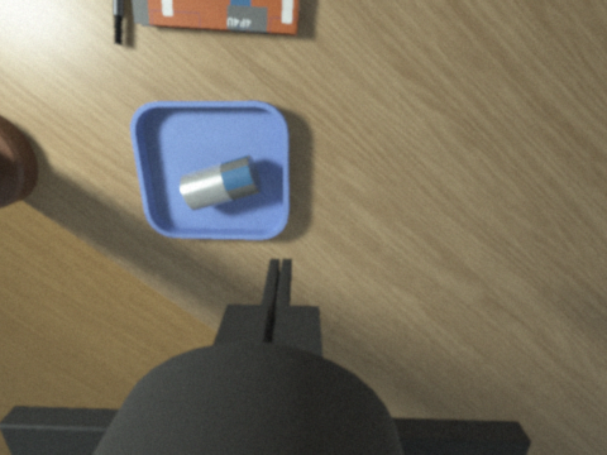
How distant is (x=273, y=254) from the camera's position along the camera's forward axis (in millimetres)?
334

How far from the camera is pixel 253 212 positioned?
1.031ft

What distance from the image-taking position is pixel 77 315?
1.295 meters

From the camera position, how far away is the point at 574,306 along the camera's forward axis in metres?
0.351

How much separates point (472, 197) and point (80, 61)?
356 mm

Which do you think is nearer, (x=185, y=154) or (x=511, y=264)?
(x=185, y=154)

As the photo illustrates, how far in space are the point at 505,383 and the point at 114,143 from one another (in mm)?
481

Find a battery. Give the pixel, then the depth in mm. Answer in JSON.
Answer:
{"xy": [220, 183], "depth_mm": 270}

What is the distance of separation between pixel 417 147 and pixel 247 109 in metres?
0.149

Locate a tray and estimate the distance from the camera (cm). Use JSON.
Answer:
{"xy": [204, 145], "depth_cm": 29.1}

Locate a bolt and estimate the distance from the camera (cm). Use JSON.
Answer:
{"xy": [118, 20], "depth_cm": 25.0}

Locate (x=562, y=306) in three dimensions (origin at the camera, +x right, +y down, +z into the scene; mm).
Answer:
(260, 79, 351)

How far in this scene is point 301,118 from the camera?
0.934ft

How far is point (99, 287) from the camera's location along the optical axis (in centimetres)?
124.4

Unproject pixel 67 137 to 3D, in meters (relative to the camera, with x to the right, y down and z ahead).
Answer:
(-0.213, -0.082, 0.293)

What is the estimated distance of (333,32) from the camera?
261 millimetres

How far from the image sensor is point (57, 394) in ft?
4.799

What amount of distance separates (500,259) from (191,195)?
29.3 centimetres

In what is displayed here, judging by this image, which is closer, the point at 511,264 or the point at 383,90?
the point at 383,90
